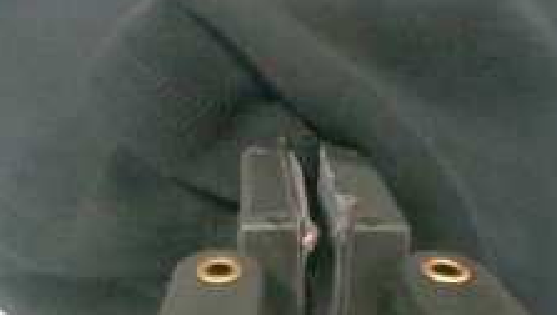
- point [28, 146] distance from viewpoint: 18 cm
- estimated depth of point [143, 256]: 16 cm
- depth of point [3, 108]: 19 cm
- depth gap point [31, 28] vs point [123, 241]: 5 cm
